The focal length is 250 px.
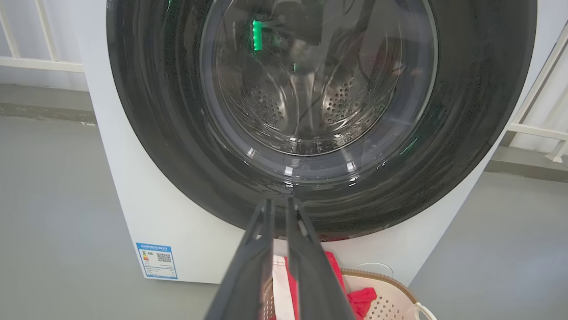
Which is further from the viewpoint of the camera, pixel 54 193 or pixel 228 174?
pixel 54 193

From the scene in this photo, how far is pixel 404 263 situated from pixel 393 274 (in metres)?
0.039

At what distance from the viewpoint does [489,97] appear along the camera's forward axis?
27.8 cm

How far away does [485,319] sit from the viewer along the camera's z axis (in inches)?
20.73

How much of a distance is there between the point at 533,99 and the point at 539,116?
93 millimetres

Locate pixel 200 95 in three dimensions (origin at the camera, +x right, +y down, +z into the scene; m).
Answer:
(-0.105, -0.080, 0.313)

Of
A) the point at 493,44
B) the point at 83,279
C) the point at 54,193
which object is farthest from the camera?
the point at 54,193

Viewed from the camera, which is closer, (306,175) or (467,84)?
(467,84)

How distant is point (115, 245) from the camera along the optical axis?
564 mm

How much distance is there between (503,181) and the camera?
1.063 m

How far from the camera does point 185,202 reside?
0.393 m

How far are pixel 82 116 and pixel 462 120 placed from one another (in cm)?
119.5

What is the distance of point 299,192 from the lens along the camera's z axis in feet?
1.215

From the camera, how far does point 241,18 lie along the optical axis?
285mm

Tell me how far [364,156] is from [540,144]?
1.448m

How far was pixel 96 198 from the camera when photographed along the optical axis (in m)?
0.670

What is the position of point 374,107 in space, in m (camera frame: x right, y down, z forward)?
(0.126, -0.072, 0.347)

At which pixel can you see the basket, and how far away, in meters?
[399, 311], 0.431 meters
